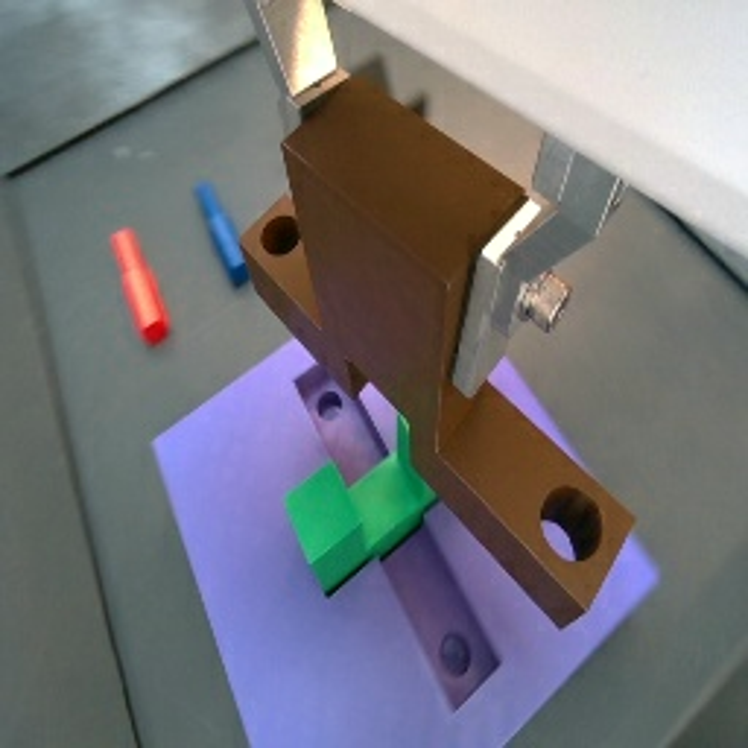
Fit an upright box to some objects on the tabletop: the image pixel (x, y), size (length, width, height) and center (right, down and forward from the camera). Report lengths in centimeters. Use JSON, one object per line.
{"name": "red peg", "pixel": [150, 317], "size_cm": [10.2, 2.9, 2.0], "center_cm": [-21.4, -6.0, 41.5]}

